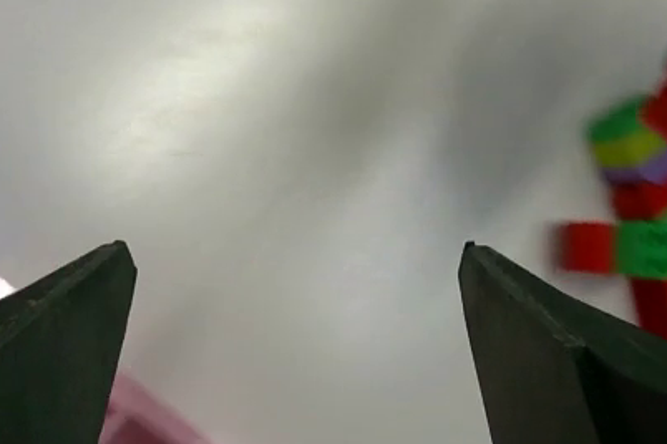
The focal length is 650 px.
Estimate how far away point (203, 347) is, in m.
0.329
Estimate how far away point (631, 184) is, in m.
0.429
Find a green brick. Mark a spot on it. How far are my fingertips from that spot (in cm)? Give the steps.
Where the fingertips would meet: pixel (293, 262), depth ≈ 14.9 cm
Green brick: pixel (646, 246), depth ≈ 38.0 cm
Ahead = object depth − fingertip depth = 38.0 − 14.9 = 23.1 cm
Right of the fingertips ≈ 19.7 cm
Down from the fingertips ≈ 1.9 cm
Total distance = √(ahead² + right² + down²) = √(23.1² + 19.7² + 1.9²) = 30.4 cm
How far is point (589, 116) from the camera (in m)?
0.444
